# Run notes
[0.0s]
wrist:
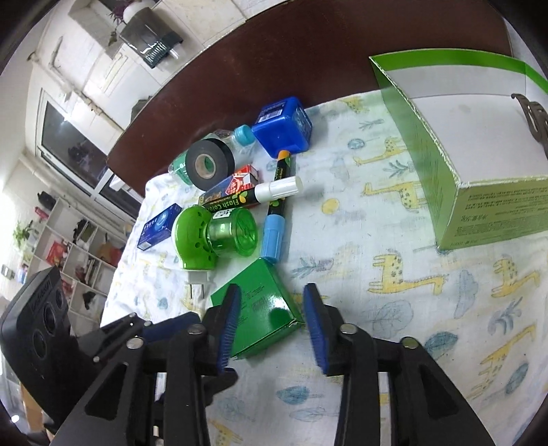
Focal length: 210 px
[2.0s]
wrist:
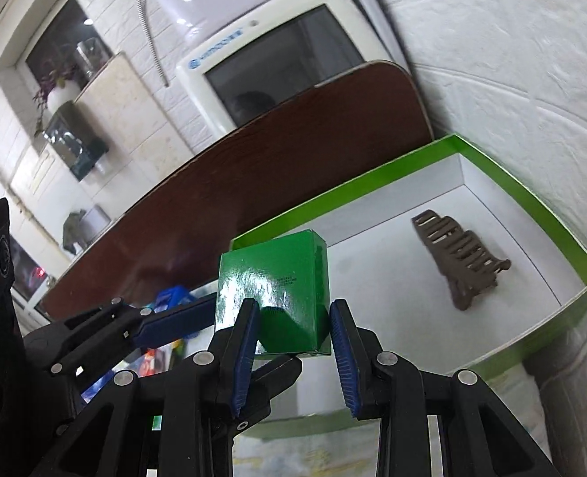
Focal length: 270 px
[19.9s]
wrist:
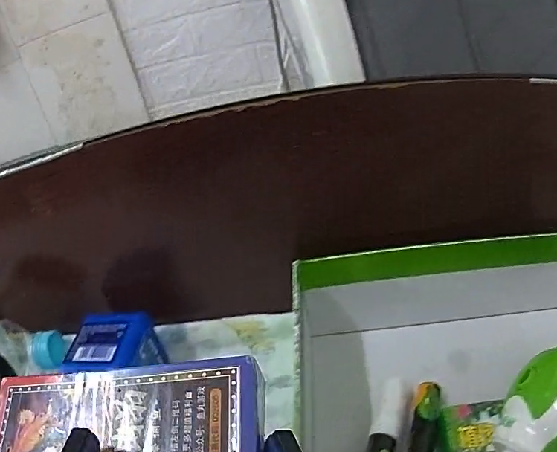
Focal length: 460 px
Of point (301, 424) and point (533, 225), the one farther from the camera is point (533, 225).
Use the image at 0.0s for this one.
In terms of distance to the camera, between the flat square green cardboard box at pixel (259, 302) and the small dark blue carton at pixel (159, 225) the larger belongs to the small dark blue carton.
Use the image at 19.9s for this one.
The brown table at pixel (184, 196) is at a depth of 27.5 centimetres.
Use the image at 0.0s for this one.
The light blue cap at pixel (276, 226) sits 18.1 centimetres from the camera.
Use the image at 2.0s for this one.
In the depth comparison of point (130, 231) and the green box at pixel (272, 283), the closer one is the green box at pixel (272, 283).
